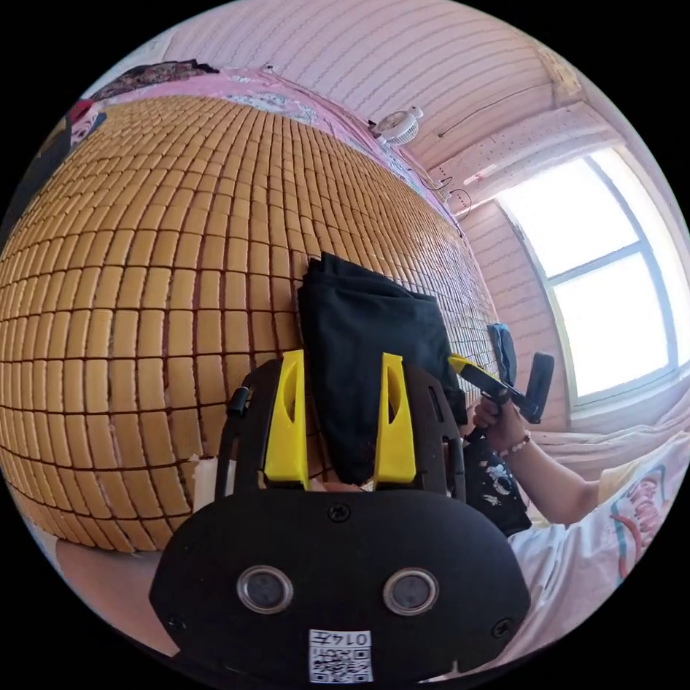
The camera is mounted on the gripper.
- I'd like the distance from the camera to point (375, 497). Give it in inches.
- 1.9 inches.
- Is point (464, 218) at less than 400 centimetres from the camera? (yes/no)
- Yes.
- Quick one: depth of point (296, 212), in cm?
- 27.3 centimetres.
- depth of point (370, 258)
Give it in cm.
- 35.1 centimetres.
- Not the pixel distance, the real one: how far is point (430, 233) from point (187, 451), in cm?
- 85.1 centimetres.
